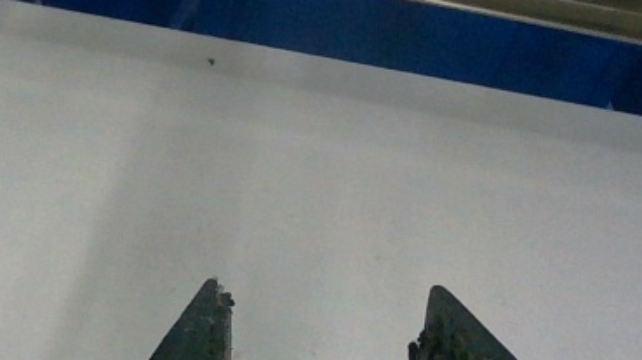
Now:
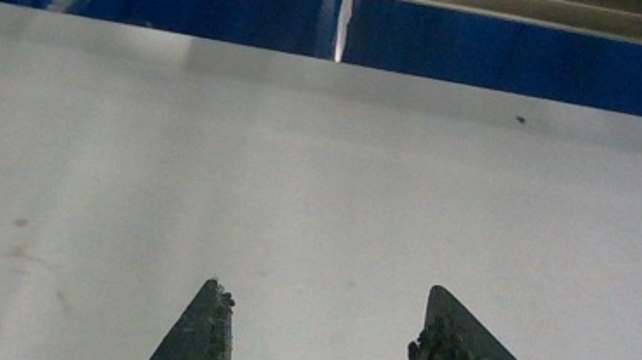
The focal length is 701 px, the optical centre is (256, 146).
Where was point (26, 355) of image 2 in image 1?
out of view
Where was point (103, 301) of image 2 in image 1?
out of view
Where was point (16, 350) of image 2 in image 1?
out of view
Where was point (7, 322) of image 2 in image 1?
out of view
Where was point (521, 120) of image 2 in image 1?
[212, 62]
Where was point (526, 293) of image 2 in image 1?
[135, 219]
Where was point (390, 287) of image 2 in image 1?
out of view
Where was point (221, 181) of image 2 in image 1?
out of view
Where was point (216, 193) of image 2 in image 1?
out of view
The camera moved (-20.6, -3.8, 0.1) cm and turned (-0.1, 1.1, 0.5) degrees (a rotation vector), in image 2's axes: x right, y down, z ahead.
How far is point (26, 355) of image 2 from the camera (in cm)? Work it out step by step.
Match in image 1: out of view, so can't triangulate
Depth ≈ 30.3 cm
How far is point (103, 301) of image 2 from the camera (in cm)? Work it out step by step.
Match in image 1: out of view, so can't triangulate
Depth ≈ 32.5 cm
